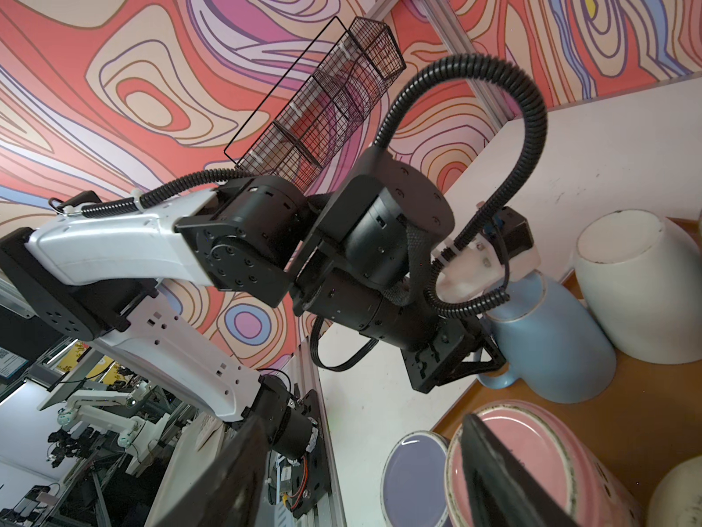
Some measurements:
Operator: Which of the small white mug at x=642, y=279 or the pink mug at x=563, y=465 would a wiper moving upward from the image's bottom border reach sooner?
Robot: the pink mug
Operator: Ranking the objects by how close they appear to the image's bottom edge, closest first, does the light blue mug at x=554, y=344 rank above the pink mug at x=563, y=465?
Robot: no
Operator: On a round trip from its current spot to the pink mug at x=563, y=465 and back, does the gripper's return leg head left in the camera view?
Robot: yes
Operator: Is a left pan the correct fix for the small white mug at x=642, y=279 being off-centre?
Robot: no
